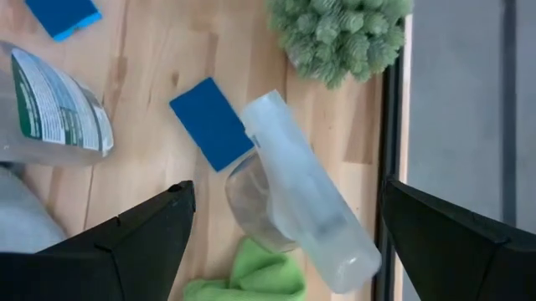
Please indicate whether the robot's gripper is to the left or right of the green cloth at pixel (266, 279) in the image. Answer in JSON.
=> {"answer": "right"}
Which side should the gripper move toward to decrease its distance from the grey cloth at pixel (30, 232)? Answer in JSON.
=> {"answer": "left"}
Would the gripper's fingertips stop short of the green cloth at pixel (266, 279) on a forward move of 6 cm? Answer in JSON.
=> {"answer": true}
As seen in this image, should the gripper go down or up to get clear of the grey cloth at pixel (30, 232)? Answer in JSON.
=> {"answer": "up"}
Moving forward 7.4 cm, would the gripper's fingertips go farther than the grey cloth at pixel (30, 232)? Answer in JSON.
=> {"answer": false}
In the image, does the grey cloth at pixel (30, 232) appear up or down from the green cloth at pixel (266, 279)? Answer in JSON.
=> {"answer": "up"}
